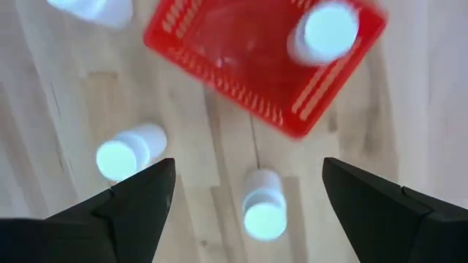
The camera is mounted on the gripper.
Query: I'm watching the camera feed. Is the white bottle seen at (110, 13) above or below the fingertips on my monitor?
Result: Above
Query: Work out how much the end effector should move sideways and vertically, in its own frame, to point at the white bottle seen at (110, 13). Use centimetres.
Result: Left by 11.9 cm and up by 7.9 cm
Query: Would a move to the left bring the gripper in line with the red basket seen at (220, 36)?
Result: Yes
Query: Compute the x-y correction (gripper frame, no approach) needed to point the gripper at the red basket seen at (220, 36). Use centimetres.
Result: Left by 2.3 cm and up by 5.9 cm
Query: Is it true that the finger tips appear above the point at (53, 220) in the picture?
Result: Yes
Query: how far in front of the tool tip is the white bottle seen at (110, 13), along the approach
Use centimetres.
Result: ~13.3 cm
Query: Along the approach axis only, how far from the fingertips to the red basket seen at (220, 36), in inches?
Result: ~6.1 in
